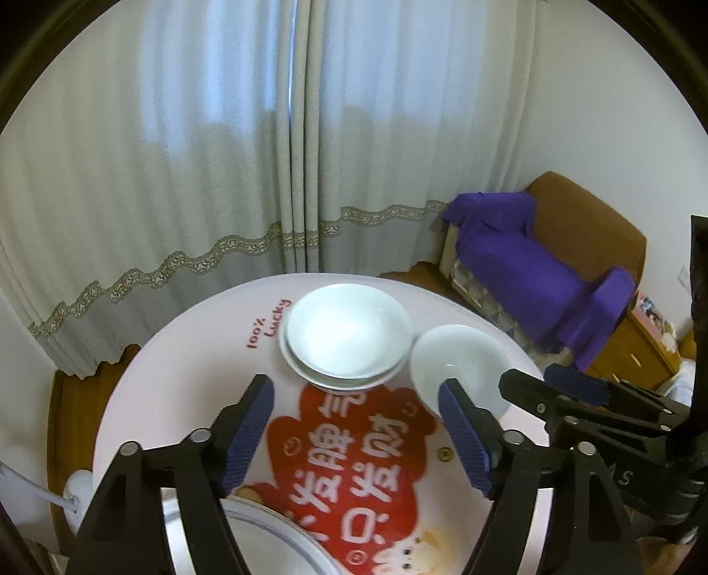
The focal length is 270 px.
the camera and pixel column 282, row 233 more than 400 mm apart?
yes
If I'm looking through this camera, how far away is the round table at column 146, row 376?
Somewhere near 262 mm.
Can you estimate how far the single white bowl at column 458, row 362 is from the round table at column 146, row 376?
Somewhere around 379 mm.
Guess how far pixel column 583, row 220 is from the lens.
Roughly 992 mm.
